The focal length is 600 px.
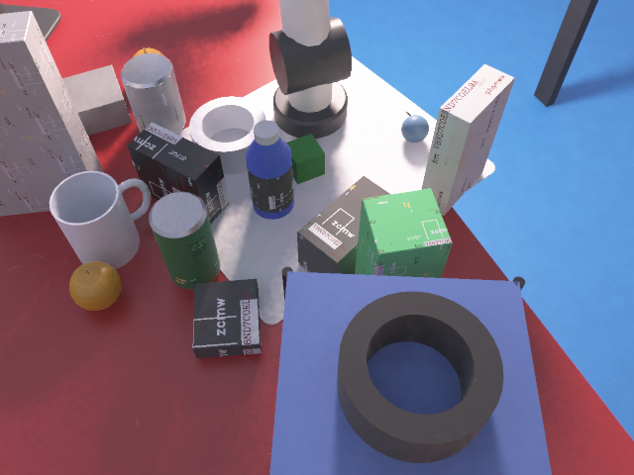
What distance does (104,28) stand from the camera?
1.056m

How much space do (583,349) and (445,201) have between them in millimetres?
1082

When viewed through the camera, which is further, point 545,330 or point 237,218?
point 237,218

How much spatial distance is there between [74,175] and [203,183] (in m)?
0.159

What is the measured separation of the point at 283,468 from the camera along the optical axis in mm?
435

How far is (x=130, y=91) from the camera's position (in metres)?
0.818

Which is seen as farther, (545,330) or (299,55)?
(299,55)

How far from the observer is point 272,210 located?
79.3cm

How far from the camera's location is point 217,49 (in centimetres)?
101.8

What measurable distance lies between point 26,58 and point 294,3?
0.331m

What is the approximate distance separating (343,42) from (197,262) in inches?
13.97

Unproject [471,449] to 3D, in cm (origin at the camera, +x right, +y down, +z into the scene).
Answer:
(11.2, 15.6, 44.4)

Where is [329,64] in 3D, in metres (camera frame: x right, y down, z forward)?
(0.016, -0.233, 0.805)

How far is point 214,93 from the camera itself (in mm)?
955

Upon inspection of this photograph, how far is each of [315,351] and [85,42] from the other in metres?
0.812

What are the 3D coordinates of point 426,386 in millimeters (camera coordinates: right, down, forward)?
(85, 116, 471)

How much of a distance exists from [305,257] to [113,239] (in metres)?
0.239

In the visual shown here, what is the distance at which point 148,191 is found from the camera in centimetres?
76.4

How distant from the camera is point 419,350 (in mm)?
488

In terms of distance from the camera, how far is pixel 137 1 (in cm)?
110.1
